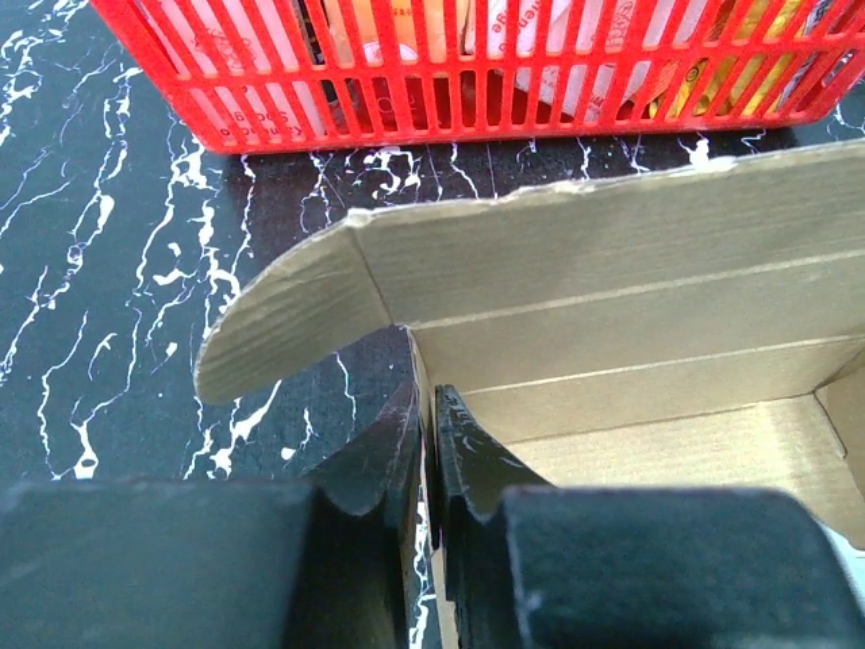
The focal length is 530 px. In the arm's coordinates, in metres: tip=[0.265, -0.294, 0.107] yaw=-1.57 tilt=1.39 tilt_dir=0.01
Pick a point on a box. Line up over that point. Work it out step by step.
Box: at (653, 327)
Spot straight below the gripper: (441, 483)
Gap right in the image ~ 0.067 m
Gap up in the image ~ 0.021 m
Image right, in the arm's axes = (cos(yaw), sin(yaw)) = (cos(-1.57), sin(-1.57)) = (0.001, -1.000)
Image up, in the arm's axes = (-sin(yaw), cos(yaw)) = (1.000, 0.001)
Move = gap right * image right + gap up * image up = 0.067 * (0.001, -1.000) + 0.021 * (1.000, 0.001) = (0.021, -0.067) m
New position = tip + move = (0.265, -0.294) + (0.021, -0.067) = (0.286, -0.361) m
Distance to move = sqrt(0.021**2 + (-0.067)**2) = 0.070 m
Lined up before the move (within 0.02 m)? 0.070 >= 0.02, so no
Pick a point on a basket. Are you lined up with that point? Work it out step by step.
Basket: at (262, 75)
Spot straight below the gripper: (441, 483)
Gap right in the image ~ -0.091 m
Gap up in the image ~ 0.192 m
Image right, in the arm's axes = (cos(yaw), sin(yaw)) = (cos(-1.57), sin(-1.57)) = (0.001, -1.000)
Image up, in the arm's axes = (-sin(yaw), cos(yaw)) = (1.000, 0.001)
Move = gap right * image right + gap up * image up = -0.091 * (0.001, -1.000) + 0.192 * (1.000, 0.001) = (0.192, 0.091) m
New position = tip + move = (0.265, -0.294) + (0.192, 0.091) = (0.457, -0.203) m
Distance to move = sqrt(0.192**2 + 0.091**2) = 0.212 m
Lined up (within 0.02 m)? 0.212 >= 0.02, so no
